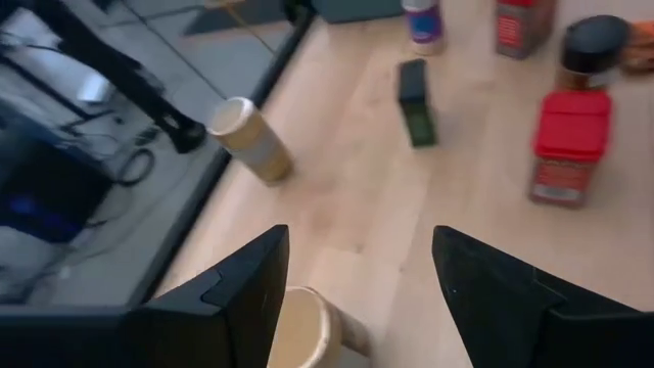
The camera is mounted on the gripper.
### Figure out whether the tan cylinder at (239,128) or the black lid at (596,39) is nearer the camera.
That's the black lid.

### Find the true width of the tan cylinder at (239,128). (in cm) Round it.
My estimate is 5 centimetres.

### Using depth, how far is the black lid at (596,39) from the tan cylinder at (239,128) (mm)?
I'd say 330 millimetres.

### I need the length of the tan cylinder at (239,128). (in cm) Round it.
Around 12 centimetres long.

